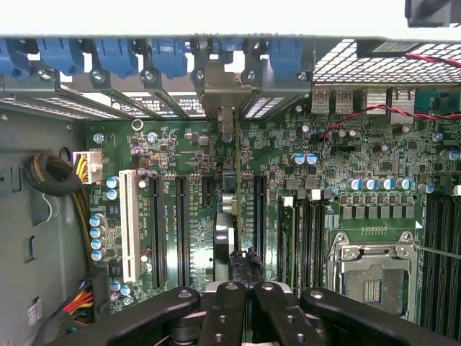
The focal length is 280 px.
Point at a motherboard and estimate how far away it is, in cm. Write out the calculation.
Pixel: (325, 201)
Edges: (90, 199), (427, 211)
Apparent size = √((427 - 90)² + (211 - 199)²) = 337 px
Real size ≈ 27.5 cm
Depth = focal length × real size / apparent size = 280 × 27.5 / 337 = 22.8 cm
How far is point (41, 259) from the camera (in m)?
0.177
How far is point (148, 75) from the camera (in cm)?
11.1
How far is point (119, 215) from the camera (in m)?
0.223
